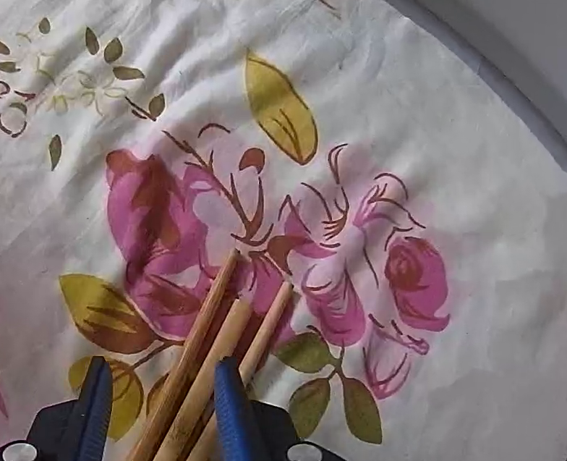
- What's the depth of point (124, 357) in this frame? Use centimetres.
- Roughly 14.1 cm
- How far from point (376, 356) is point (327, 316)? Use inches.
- Roughly 1.1 in
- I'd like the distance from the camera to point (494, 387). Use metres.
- Roughly 0.182 m
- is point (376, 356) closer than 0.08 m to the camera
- No
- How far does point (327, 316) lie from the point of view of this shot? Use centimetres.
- Roughly 16.4 cm
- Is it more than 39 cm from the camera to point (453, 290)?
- No
